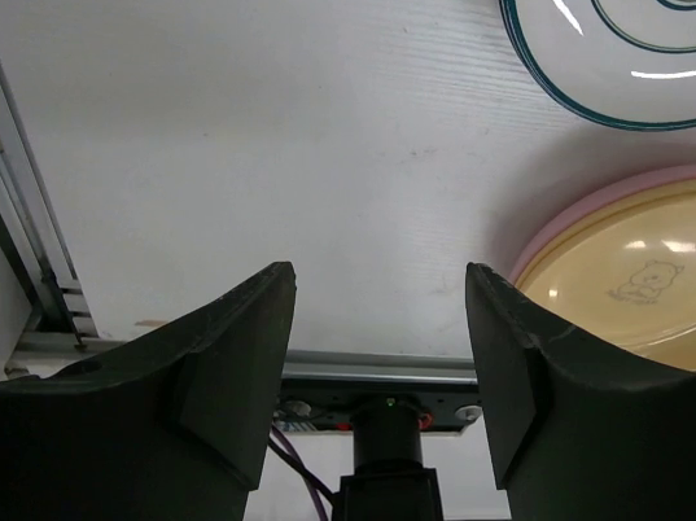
Along the approach vector, what's the offset from the TCP to the innermost plate seen at <656, 14>?
A) 12.7 centimeters B) 1.2 centimeters C) 2.7 centimeters D) 5.8 centimeters
A
How much further along its pointing direction must the tool tip go to reach the level of the yellow plate seen at <684, 275>?
A) 10.9 centimeters B) 21.0 centimeters
A
Camera view: the yellow plate seen at <684, 275> left or right of the gripper?
A) right B) left
A
Identify whether the innermost plate seen at <656, 14> is left or right of the gripper in the image.
A) right B) left
A
